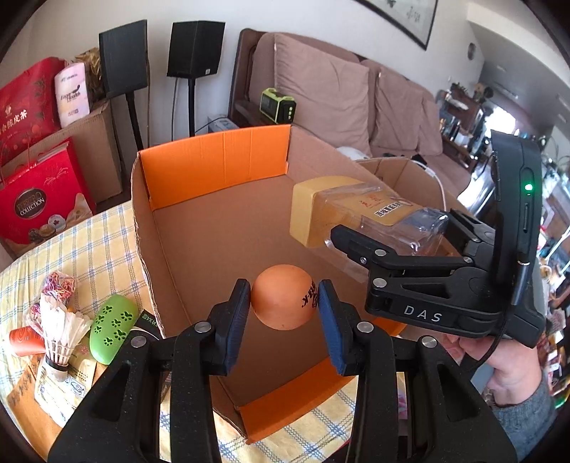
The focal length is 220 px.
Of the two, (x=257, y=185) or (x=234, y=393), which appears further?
(x=257, y=185)

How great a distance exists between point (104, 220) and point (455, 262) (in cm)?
39.3

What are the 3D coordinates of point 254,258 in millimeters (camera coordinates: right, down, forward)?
(-33, 33, 253)

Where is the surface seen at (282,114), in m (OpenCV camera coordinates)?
(-0.002, -0.336, 0.582)

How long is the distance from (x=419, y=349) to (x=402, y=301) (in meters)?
0.029

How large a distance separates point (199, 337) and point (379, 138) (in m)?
1.298

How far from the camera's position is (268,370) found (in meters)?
0.170

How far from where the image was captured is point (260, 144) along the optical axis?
0.318m

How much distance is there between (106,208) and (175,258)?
46.1cm

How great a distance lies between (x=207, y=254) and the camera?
24.4cm

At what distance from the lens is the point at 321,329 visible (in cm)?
20.6

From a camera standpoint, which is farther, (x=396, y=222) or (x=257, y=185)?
(x=257, y=185)

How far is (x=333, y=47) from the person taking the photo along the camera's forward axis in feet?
2.497

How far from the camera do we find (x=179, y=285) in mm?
209

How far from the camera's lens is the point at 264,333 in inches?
7.66

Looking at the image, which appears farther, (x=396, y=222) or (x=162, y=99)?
(x=162, y=99)

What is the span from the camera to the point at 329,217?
0.568ft

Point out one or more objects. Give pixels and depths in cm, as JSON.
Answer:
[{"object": "orange ball", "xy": [284, 302], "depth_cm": 10.6}, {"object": "table", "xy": [107, 228], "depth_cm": 23.9}]
